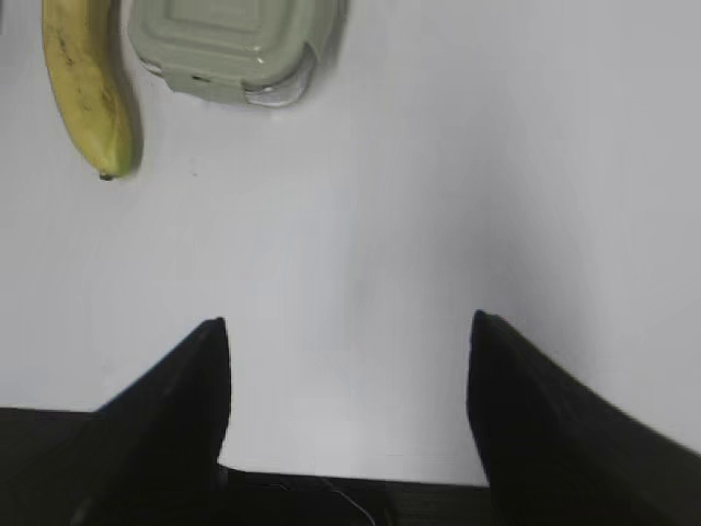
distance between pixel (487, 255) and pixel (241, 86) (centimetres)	16.5
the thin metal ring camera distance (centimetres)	No thin metal ring in this image.
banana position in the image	(88, 88)
